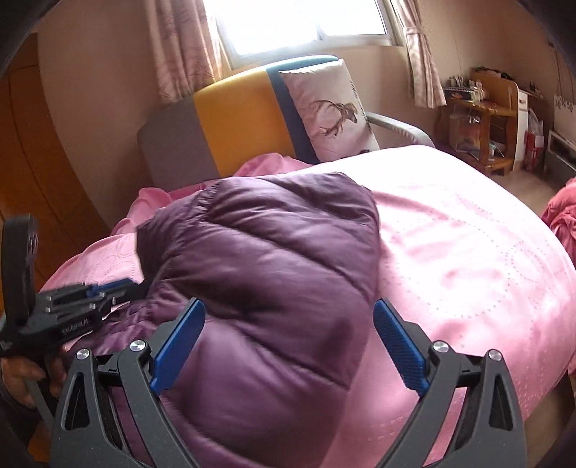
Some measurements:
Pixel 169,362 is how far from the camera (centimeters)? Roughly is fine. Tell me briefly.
Pixel 169,362 lies at roughly 7 cm from the camera.
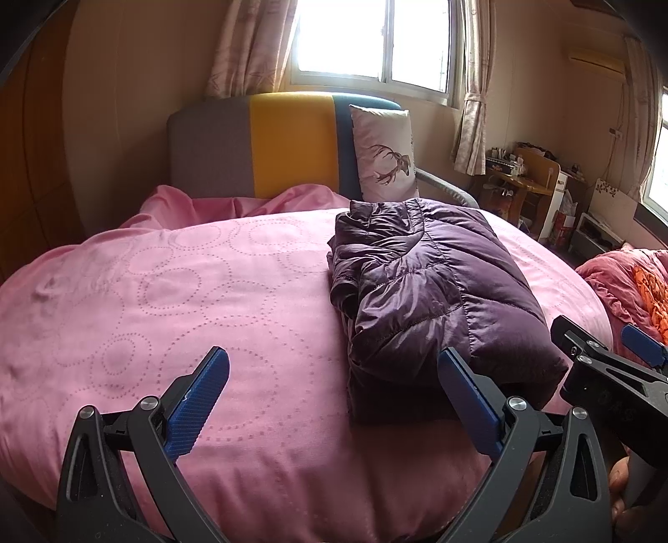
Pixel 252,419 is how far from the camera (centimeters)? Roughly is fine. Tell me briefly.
Pixel 252,419 lies at roughly 20 cm from the camera.
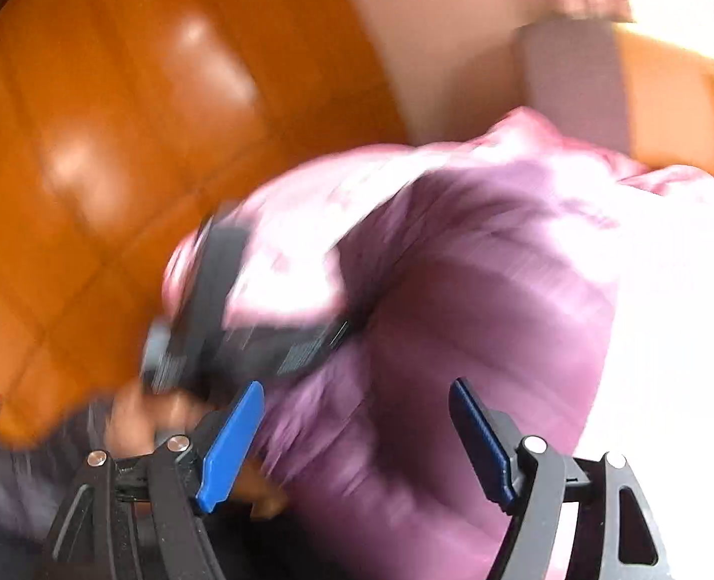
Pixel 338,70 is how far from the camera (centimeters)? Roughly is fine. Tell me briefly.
Pixel 338,70 lies at roughly 130 cm from the camera.
